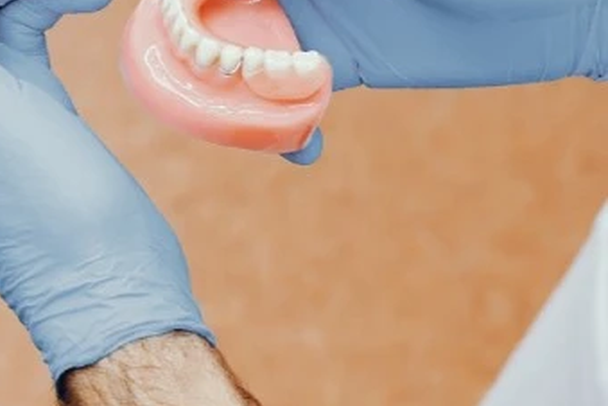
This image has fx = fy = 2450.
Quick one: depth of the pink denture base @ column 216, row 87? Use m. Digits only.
0.732
